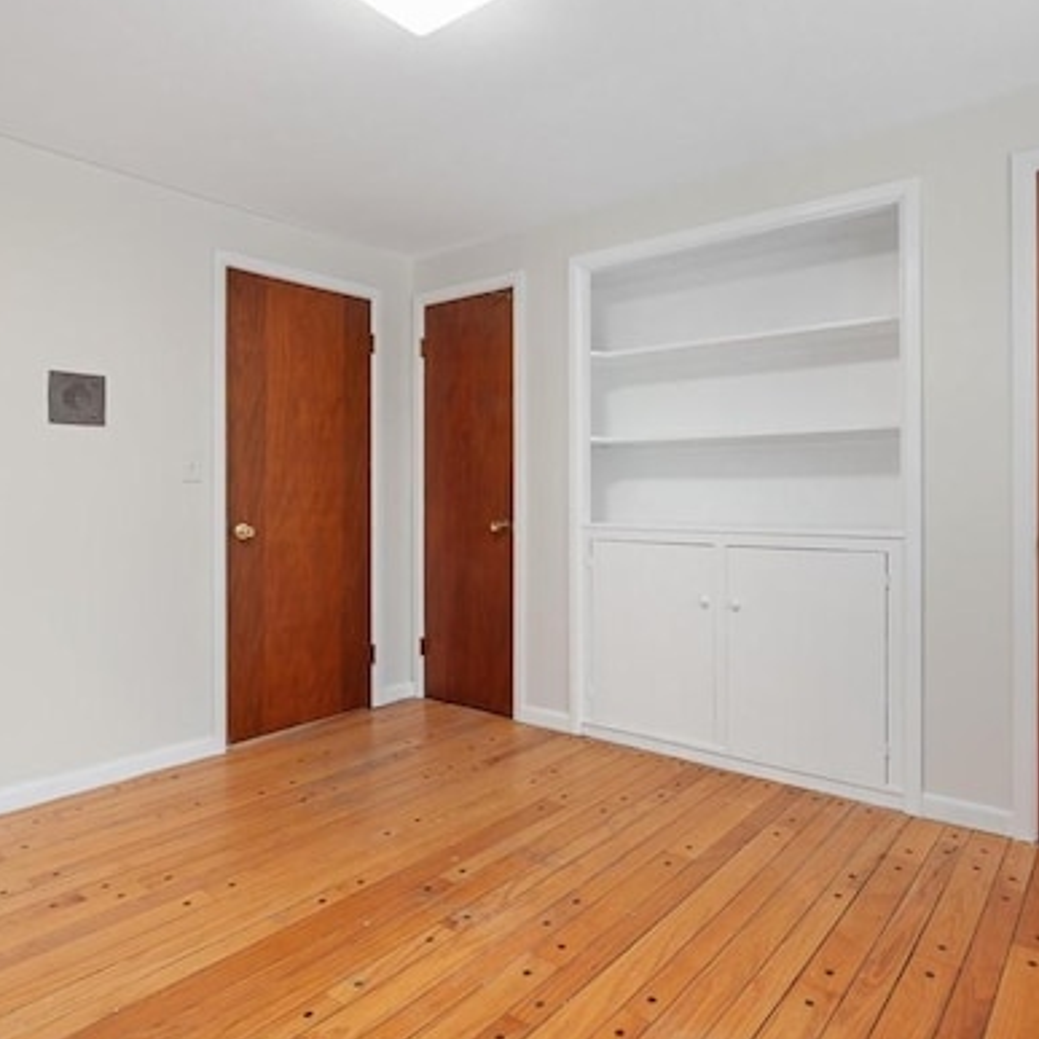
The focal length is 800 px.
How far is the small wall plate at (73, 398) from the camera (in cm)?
304.9
